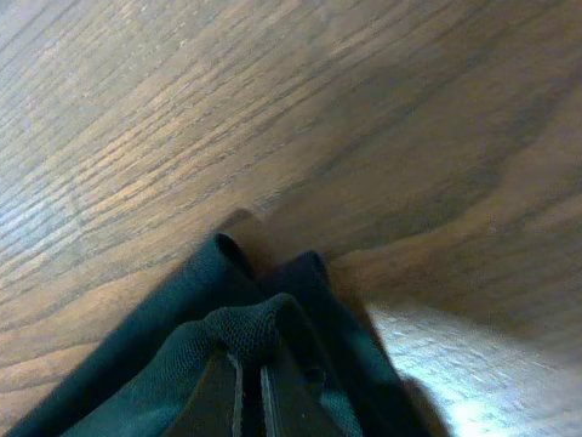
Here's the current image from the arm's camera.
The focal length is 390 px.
The spot at pixel (449,362) is at a depth of 133 mm.
The camera sees the spot at pixel (569,312) at a depth of 124 mm.
The depth offset of the spot at pixel (24,75) relative to the spot at pixel (511,96) is 77 mm.
